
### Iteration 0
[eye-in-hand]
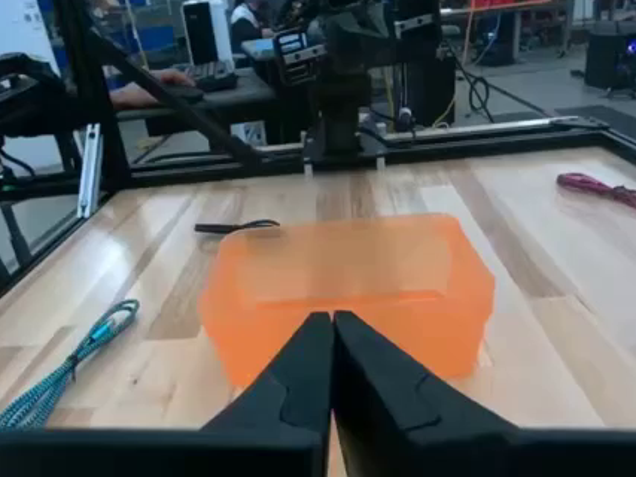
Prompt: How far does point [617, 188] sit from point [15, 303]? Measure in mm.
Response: 659 millimetres

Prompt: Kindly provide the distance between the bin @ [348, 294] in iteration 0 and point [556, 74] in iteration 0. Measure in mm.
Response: 5082 millimetres


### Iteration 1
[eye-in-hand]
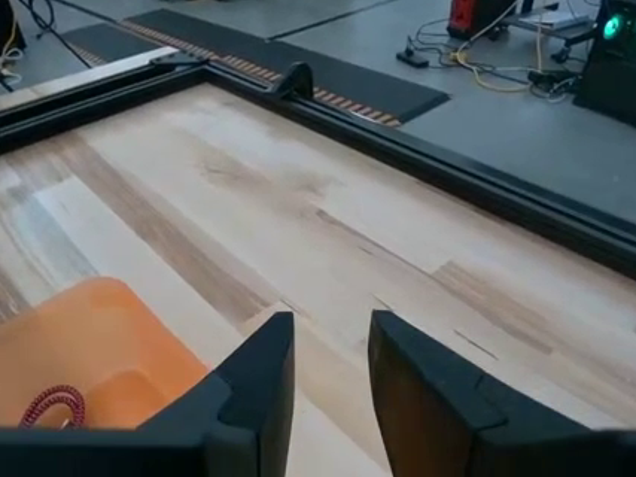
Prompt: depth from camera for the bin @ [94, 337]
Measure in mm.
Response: 268 millimetres


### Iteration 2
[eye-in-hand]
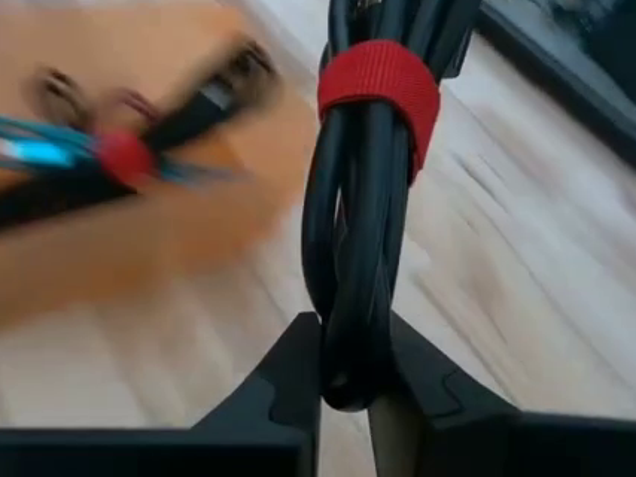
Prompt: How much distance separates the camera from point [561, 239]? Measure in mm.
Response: 330 millimetres

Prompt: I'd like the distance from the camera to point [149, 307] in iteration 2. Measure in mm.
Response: 219 millimetres

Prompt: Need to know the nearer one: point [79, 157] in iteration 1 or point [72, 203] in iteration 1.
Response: Point [72, 203] in iteration 1

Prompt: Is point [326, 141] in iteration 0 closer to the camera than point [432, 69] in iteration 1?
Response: Yes

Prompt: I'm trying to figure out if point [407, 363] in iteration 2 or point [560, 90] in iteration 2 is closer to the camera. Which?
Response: Point [407, 363] in iteration 2

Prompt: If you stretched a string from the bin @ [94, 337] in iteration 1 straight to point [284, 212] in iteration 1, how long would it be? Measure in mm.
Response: 198 millimetres

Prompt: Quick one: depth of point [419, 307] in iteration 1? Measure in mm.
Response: 332 millimetres

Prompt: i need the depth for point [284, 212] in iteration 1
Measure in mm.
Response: 420 millimetres

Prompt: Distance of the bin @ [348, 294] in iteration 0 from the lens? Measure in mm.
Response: 429 millimetres

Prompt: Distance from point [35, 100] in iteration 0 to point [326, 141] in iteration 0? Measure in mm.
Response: 493 millimetres

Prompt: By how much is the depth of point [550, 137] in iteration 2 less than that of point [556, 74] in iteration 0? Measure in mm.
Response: 4329 millimetres

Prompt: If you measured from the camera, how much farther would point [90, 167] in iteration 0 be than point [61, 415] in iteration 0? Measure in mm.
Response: 394 millimetres

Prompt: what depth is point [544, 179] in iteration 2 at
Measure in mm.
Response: 363 millimetres

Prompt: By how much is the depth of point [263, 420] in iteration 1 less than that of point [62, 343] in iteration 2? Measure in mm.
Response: 136 millimetres

